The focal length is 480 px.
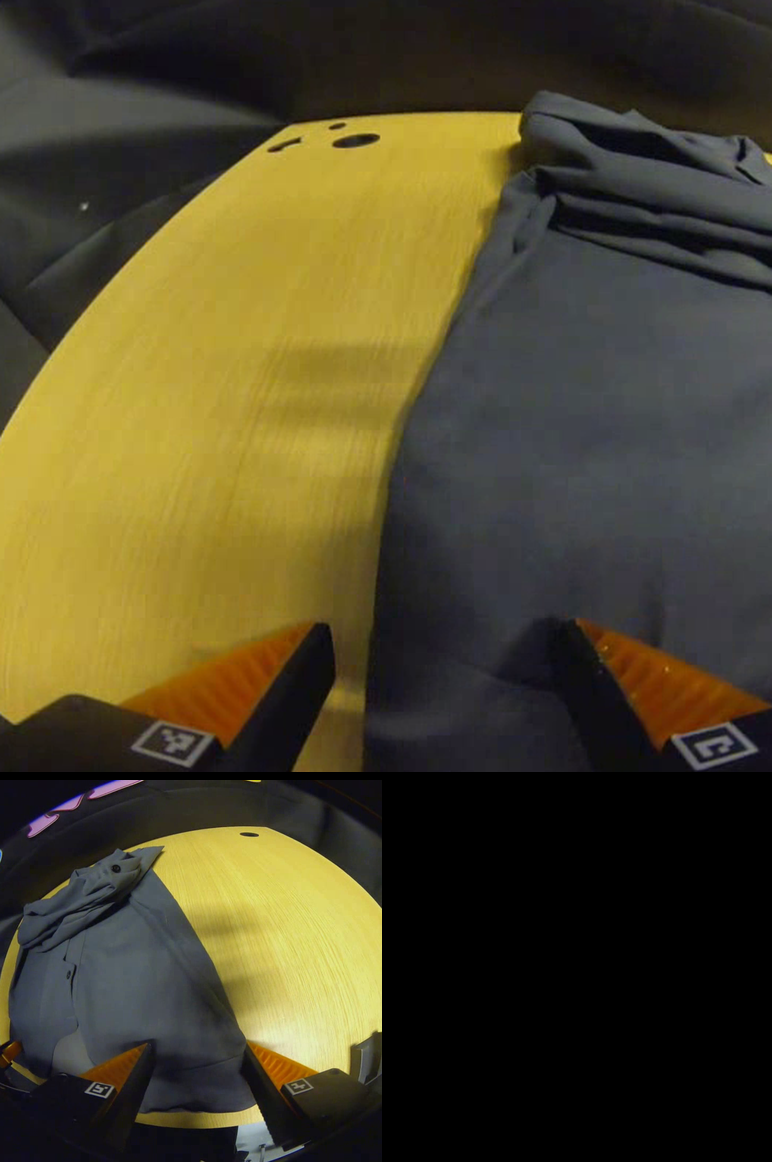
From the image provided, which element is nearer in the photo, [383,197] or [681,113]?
[383,197]

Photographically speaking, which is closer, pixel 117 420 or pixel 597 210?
pixel 117 420

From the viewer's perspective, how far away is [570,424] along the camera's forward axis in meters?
0.182

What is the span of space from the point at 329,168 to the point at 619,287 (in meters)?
0.325

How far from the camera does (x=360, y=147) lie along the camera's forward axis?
1.506 ft

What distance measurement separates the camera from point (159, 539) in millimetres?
178

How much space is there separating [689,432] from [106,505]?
27.2 cm

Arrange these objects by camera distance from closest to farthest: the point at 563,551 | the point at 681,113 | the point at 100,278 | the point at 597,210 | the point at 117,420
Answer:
1. the point at 563,551
2. the point at 117,420
3. the point at 597,210
4. the point at 681,113
5. the point at 100,278

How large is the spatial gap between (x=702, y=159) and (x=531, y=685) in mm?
377

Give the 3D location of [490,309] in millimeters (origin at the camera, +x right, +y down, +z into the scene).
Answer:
(53, -46, 236)

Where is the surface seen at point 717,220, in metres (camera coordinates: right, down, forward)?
(0.209, -0.132, 0.235)

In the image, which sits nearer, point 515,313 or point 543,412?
point 543,412

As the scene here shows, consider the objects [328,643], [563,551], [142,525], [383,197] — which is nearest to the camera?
[328,643]

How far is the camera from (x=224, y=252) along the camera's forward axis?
0.336m

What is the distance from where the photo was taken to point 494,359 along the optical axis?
0.697 feet

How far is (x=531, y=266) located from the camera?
0.852 ft

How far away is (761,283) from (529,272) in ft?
0.512

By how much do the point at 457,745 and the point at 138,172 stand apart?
720 mm

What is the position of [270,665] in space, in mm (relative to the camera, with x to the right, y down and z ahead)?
(-33, 81, 101)

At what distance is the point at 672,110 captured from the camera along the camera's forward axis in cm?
41.3

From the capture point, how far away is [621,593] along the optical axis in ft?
0.431

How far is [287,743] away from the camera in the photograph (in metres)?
0.077

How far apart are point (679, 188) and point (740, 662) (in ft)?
0.981
